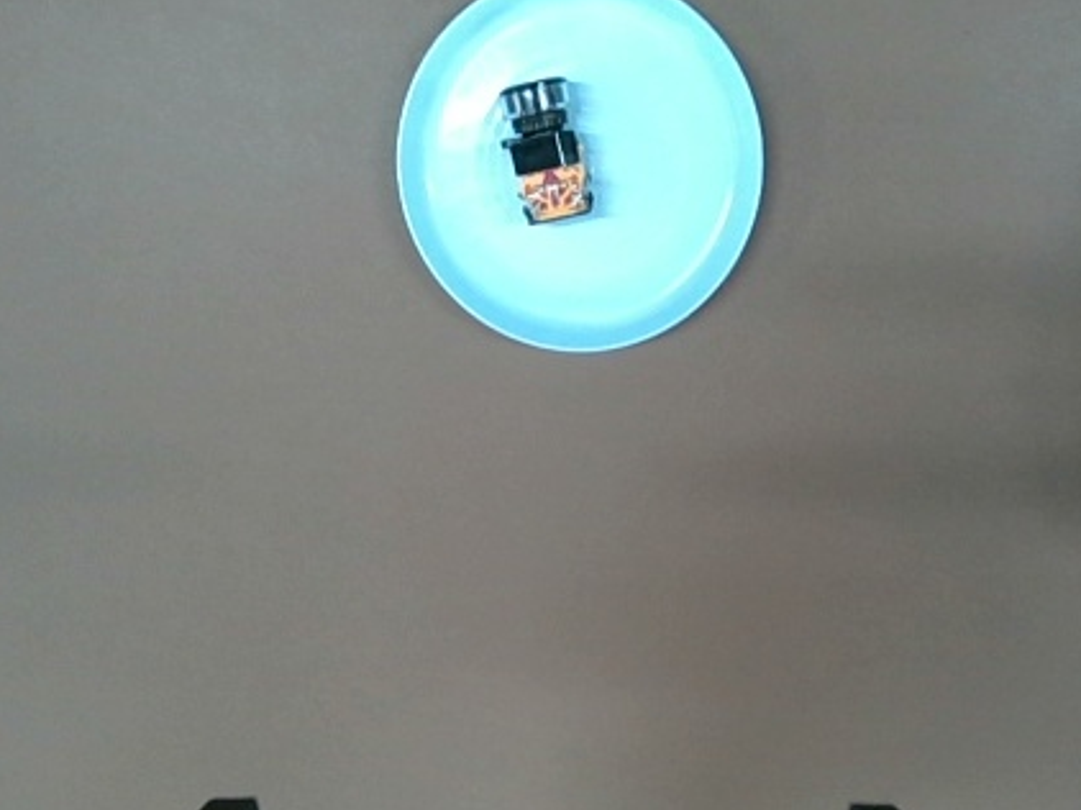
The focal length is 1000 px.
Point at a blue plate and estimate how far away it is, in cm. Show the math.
Pixel: (667, 119)
Opposite edges: (398, 160), (762, 160)
Span in the image = 762 - 398 = 364 px
Real span ≈ 18.5 cm
Depth = focal length · real span / span in the image = 1000 · 18.5 / 364 = 50.8 cm
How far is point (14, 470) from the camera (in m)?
0.584
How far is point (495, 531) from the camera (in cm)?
58.2
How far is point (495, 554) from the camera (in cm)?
58.6
